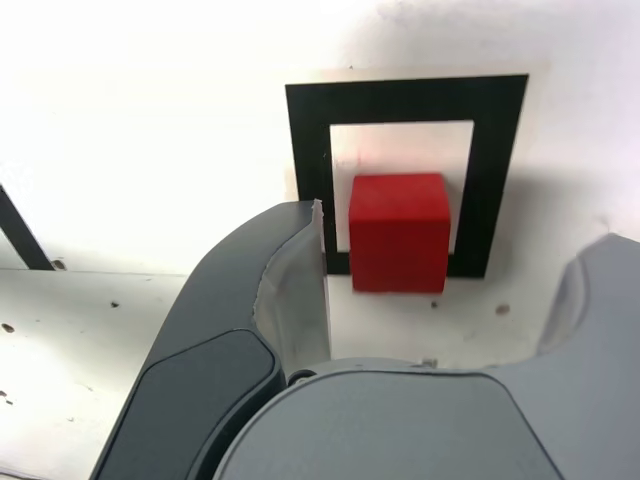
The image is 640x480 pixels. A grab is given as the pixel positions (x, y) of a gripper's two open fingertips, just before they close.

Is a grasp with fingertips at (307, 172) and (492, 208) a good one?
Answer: Yes

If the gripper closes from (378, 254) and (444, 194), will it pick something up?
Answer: No

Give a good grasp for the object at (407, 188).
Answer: [[330, 220], [464, 220]]

